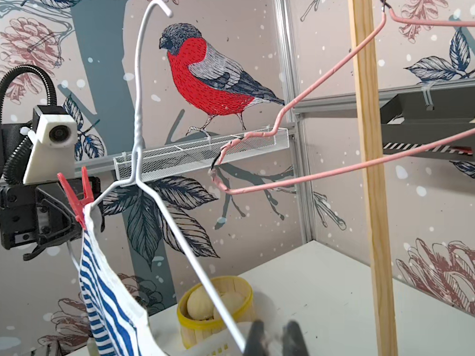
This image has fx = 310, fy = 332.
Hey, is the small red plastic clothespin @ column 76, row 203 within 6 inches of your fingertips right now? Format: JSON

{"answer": false}

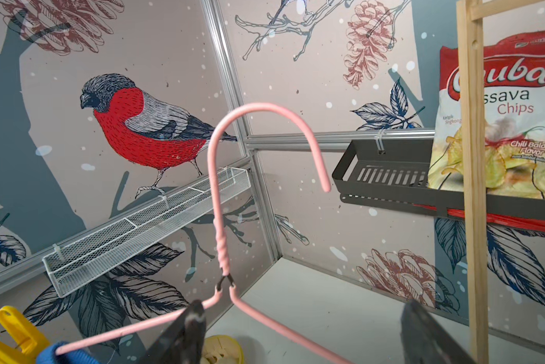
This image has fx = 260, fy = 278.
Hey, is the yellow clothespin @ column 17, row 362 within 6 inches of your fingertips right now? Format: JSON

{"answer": false}

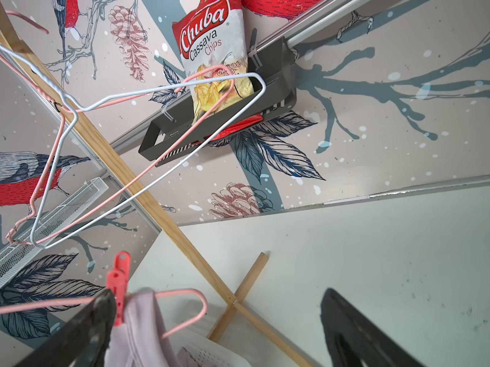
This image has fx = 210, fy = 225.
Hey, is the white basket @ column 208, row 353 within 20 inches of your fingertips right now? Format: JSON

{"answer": true}

